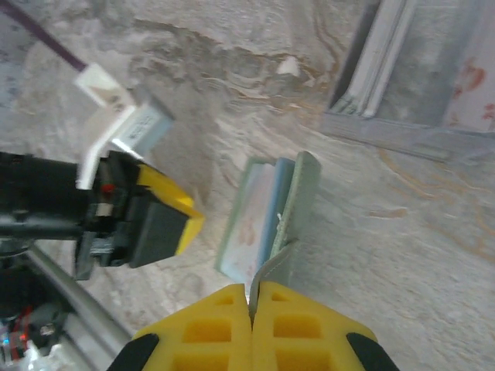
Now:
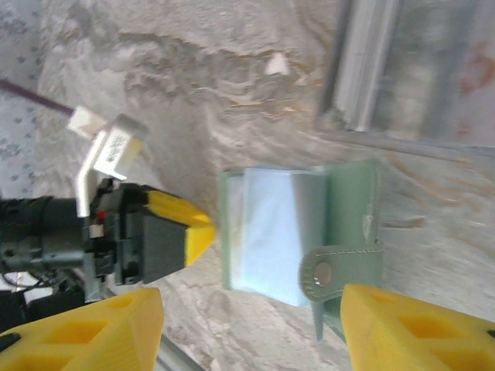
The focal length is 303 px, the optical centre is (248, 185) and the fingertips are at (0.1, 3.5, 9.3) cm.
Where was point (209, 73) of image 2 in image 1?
[221, 65]
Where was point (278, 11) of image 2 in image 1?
[297, 22]
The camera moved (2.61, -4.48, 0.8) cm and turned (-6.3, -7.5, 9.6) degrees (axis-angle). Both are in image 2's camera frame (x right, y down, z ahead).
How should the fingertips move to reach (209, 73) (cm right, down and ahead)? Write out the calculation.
In image 1: (221, 65)
Lens distortion: small
Corrected for the turn = (221, 65) rotated by (6.3, 7.5, -9.6) degrees = (237, 29)
Parallax in y = 29 - 73 = -44 px
Pixels from centre = 29 - 185 = -156 px
Depth = (focal length * move down - pixels from centre * move ahead) / parallax = (303 * (-4.48) - (-156) * 0.8) / (-44) = (-1357.44 - (-124.8)) / (-44) = -1232.64 / (-44) = 28.0 cm
Right of the camera ≈ -3.7 cm
Down from the camera ≈ -10.5 cm
From the fingertips = (right, down, depth) - fingertips = (-3.7, -10.5, 28.0) - (0.1, 3.5, 9.3) = (-3.8, -14.0, 18.7) cm
Between the fingers? no
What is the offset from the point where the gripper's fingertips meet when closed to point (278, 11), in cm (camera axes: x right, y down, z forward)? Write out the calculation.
In image 1: (297, 22)
Lens distortion: small
Corrected for the turn = (297, 22) rotated by (6.3, 7.5, -9.6) degrees = (310, -39)
Parallax in y = -39 - 11 = -50 px
Pixels from centre = -39 - 185 = -224 px
Depth = (focal length * move down - pixels from centre * move ahead) / parallax = (303 * (-4.48) - (-224) * 0.8) / (-50) = (-1357.44 - (-179.2)) / (-50) = -1178.24 / (-50) = 23.6 cm
Right of the camera ≈ 2.4 cm
Down from the camera ≈ -13.8 cm
From the fingertips = (right, down, depth) - fingertips = (2.4, -13.8, 23.6) - (0.1, 3.5, 9.3) = (2.3, -17.3, 14.3) cm
Between the fingers? no
